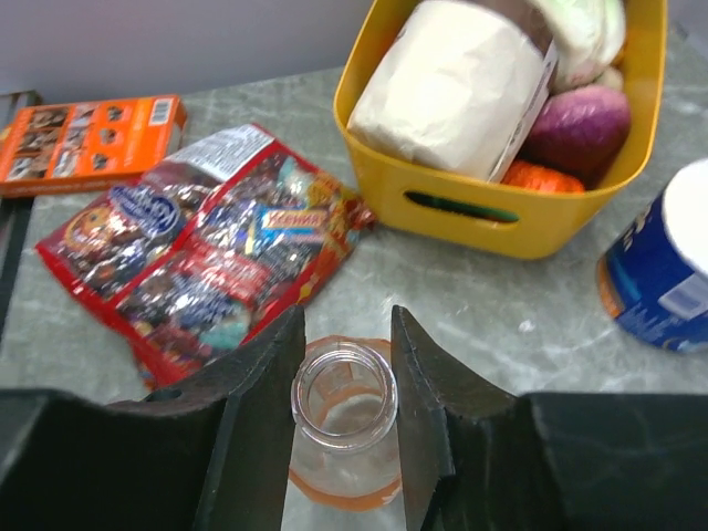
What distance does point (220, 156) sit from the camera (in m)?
0.353

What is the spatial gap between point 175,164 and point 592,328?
1.175ft

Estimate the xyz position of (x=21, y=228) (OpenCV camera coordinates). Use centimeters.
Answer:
(-33.3, -3.4, 42.0)

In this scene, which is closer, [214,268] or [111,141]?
[214,268]

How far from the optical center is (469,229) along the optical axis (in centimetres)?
33.1

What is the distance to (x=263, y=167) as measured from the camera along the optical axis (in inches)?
13.95

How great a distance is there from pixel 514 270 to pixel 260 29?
1.219ft

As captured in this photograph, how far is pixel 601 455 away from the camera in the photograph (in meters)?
0.031

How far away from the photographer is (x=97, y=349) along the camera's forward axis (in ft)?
1.171

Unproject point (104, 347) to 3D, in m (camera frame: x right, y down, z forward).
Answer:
(-0.213, 0.070, 0.357)

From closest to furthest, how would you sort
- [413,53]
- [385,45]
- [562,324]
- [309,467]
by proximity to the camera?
[309,467]
[413,53]
[562,324]
[385,45]

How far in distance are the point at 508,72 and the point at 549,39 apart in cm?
3.7

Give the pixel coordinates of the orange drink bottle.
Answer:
[337,470]

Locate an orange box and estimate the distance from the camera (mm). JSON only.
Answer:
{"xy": [89, 139], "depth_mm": 430}

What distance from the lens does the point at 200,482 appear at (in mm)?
56

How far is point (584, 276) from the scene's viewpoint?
1.171 ft

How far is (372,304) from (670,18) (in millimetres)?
485

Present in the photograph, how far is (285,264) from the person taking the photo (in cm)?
33.8

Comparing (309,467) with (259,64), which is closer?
(309,467)
